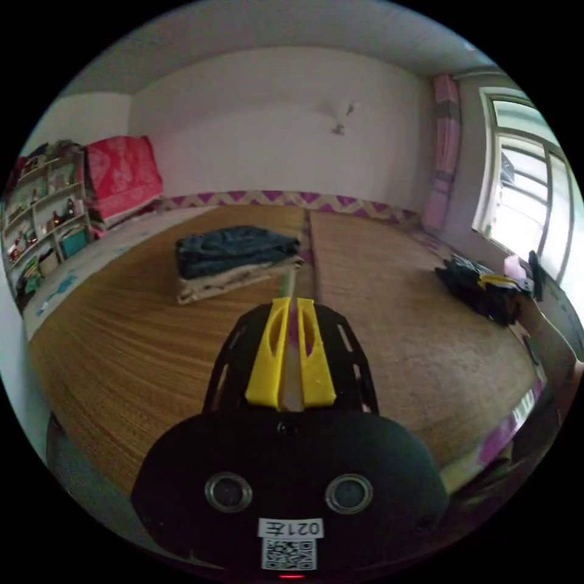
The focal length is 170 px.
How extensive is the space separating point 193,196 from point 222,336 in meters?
2.373

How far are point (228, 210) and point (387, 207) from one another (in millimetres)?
1958

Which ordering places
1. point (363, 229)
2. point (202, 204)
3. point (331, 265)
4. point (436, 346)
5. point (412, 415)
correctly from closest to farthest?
point (412, 415) < point (436, 346) < point (331, 265) < point (363, 229) < point (202, 204)

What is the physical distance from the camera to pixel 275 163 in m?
1.657

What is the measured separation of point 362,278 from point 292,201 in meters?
1.709

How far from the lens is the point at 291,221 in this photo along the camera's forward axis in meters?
1.283

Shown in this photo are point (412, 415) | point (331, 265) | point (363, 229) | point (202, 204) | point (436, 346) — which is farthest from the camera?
point (202, 204)

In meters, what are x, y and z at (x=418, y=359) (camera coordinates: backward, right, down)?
(-0.368, 0.321, 0.165)

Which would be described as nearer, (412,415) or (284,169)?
(412,415)

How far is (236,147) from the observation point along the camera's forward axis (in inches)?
59.47

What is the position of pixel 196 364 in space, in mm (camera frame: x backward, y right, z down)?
(-310, -209, 142)

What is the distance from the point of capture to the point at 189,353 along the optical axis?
326 mm

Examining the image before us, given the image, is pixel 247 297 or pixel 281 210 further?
pixel 281 210

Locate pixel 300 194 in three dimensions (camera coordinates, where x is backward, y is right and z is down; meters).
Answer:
(-1.880, 0.047, -1.240)

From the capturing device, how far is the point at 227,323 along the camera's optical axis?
1.344ft

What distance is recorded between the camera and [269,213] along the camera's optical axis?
148.1 centimetres

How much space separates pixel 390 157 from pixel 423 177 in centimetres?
55.5

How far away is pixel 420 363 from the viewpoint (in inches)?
14.11

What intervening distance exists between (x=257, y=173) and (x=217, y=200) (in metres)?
0.627

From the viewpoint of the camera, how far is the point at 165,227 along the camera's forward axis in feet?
3.766

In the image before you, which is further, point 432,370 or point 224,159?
point 224,159

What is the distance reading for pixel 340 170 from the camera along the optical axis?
1686mm

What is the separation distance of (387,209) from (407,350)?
7.243 ft
